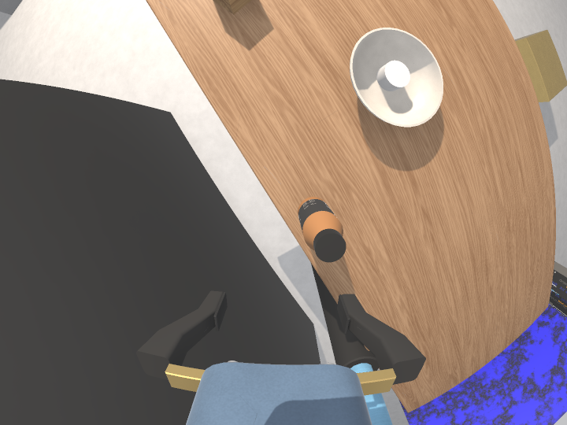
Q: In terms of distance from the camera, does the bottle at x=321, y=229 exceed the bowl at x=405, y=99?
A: no
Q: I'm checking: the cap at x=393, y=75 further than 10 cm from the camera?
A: yes
